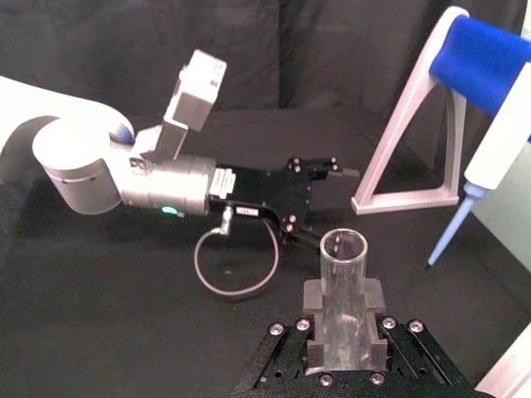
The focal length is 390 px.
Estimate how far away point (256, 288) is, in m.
0.414
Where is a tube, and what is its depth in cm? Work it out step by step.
Pixel: (343, 245)
Edge pixels: (322, 300), (363, 299)
Apparent span = sqrt((363 - 322)^2 + (300 - 299)^2) = 41 px
Physical span ≈ 1.5 cm
Distance = focal length * physical span / apparent span = 390 * 1.5 / 41 = 14.3 cm
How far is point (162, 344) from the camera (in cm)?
35.2
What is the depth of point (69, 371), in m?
0.325
